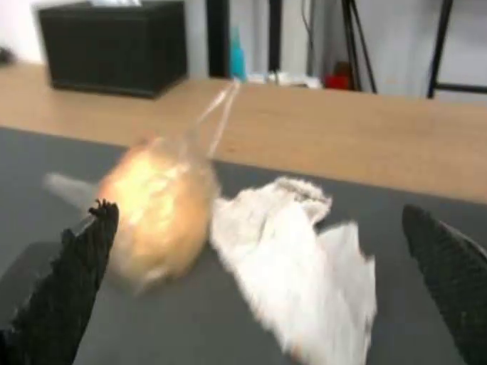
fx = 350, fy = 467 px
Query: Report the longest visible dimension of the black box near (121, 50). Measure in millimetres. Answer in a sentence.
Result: Based on the photo, the length of the black box near (121, 50) is estimated at 217 millimetres.
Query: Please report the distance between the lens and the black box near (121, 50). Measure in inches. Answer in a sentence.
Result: In camera coordinates, the black box near (121, 50) has a depth of 19.7 inches.
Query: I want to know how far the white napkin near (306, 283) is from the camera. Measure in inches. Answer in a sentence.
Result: The range from the camera to the white napkin near (306, 283) is 8.5 inches.
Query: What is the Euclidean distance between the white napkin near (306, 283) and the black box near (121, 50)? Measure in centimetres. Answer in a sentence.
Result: distance from the white napkin near (306, 283) to the black box near (121, 50) is roughly 41.2 centimetres
